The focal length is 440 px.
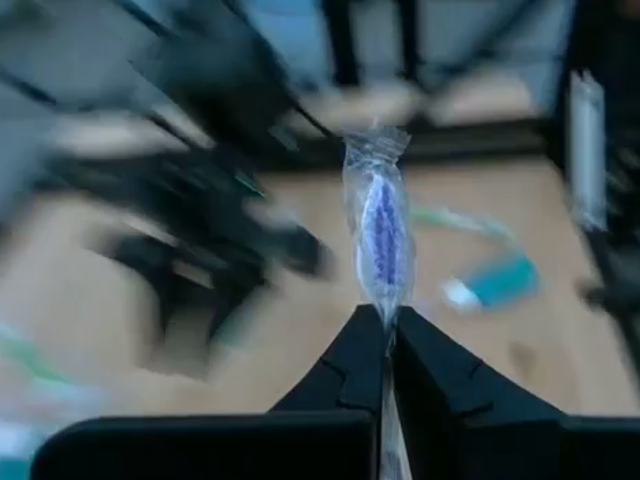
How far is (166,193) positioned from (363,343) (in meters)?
0.223

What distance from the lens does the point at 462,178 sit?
52.3 cm

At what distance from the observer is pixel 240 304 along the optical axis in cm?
29.5

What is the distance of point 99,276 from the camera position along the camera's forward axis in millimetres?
530

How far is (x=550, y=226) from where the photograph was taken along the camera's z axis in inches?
17.92

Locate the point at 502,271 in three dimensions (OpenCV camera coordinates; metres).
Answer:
(0.175, 0.030, 0.414)

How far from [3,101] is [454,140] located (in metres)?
3.113

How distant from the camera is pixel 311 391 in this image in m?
0.065

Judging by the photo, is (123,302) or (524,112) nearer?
(123,302)

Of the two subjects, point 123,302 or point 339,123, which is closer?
point 123,302

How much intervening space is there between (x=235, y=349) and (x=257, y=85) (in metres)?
0.254

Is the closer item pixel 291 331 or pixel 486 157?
pixel 291 331

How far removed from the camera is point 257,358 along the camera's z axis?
0.424 m

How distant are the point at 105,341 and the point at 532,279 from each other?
1.429 ft

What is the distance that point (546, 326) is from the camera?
38.7 centimetres

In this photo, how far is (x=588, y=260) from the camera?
1.383ft

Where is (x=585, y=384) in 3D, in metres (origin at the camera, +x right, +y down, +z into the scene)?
(0.219, 0.119, 0.348)
